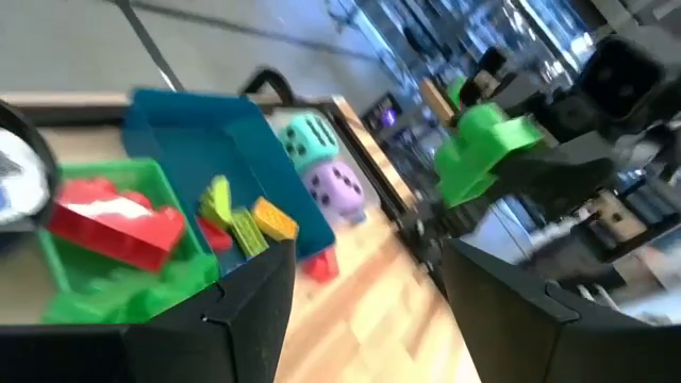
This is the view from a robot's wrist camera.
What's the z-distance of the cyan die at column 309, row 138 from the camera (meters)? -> 0.537
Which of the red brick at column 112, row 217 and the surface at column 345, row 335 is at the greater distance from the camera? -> surface at column 345, row 335
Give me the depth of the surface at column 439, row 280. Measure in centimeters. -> 72.9
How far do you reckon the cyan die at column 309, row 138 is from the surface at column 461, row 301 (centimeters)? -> 46.7
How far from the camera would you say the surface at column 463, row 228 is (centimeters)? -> 68.9
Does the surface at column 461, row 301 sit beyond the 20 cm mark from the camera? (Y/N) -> N.
